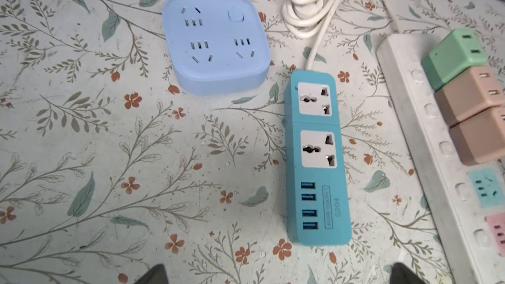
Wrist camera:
Rotate this image 180 degrees: would the pale blue socket block located at (x=216, y=43) then appear lower than the bare teal socket? Answer: yes
Would cropping away the left half of the photo leave the bare teal socket in it? Answer: yes
For a person facing the camera, which one is on their left, the teal power strip or the tan plug located at (x=470, y=96)? Answer: the tan plug
Is the tan plug located at (x=470, y=96)'s pixel x-coordinate less than half the image width? Answer: no
To have a horizontal scan of the image reach the teal power strip only after the green seated plug located at (x=454, y=58), should it begin at the left or right edge? Answer: right
Does hugging the left side of the frame give less or more clearance from the bare teal socket than hugging the right side? Answer: more
